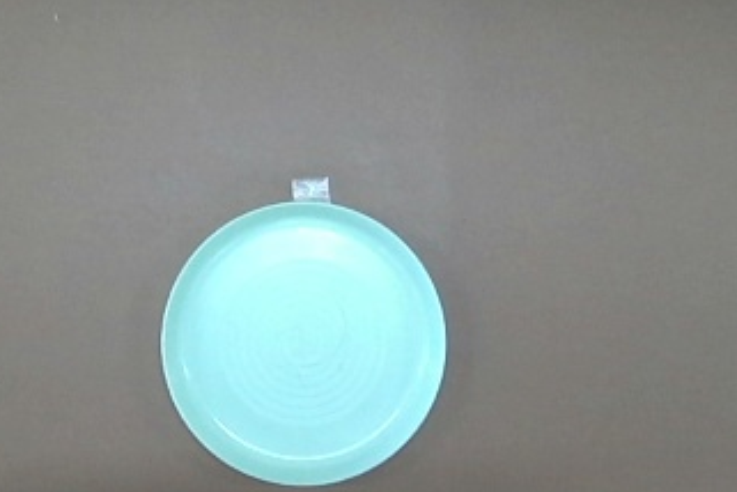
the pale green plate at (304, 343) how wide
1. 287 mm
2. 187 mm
2.
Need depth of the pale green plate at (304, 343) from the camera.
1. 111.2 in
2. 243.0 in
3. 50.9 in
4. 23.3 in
4.
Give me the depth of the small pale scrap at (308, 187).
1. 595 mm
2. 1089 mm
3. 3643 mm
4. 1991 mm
1.
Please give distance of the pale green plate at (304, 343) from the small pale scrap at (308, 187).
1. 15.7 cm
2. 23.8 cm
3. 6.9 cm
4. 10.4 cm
4.
